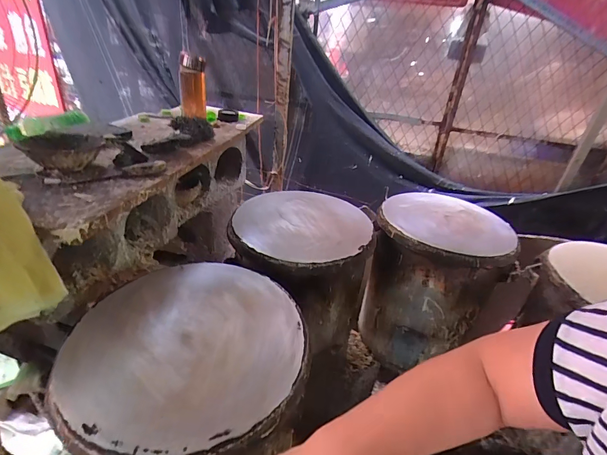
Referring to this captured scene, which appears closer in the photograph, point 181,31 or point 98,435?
point 98,435

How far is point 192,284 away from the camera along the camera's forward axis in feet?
2.14

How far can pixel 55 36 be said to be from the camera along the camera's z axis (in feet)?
6.40

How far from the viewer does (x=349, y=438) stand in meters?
0.31

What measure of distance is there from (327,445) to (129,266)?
2.097ft

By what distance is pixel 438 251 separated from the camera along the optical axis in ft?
2.79

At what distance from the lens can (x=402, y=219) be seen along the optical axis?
3.160 feet

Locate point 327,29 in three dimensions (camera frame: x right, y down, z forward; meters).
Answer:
(0.113, -0.948, 1.623)

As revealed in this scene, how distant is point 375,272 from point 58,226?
82.5 centimetres

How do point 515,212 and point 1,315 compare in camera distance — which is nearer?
point 1,315

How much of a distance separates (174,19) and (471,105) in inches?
61.01

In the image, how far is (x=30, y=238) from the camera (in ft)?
1.62

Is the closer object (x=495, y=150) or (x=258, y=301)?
(x=258, y=301)

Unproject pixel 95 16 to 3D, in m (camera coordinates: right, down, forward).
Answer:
(-1.102, -1.122, 1.795)

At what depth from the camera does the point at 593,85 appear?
139.6cm

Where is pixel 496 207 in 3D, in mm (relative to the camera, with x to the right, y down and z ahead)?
(888, -91, 1552)

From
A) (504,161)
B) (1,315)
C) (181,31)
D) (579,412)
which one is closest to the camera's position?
(579,412)

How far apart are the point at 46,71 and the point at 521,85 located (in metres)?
2.76

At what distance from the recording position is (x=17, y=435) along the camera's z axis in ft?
3.86

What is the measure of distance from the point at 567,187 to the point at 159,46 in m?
2.16

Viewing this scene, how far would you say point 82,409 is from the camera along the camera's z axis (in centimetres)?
44.2

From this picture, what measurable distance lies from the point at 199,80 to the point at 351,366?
3.197 ft

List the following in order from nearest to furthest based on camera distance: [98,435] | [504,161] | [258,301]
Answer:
[98,435] → [258,301] → [504,161]
